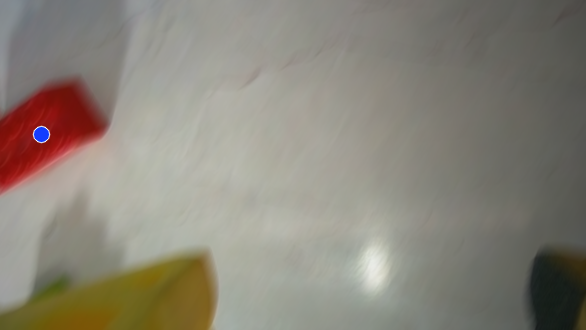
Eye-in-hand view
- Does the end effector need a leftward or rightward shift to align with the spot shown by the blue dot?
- left
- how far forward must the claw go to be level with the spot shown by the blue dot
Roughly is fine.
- approx. 128 millimeters
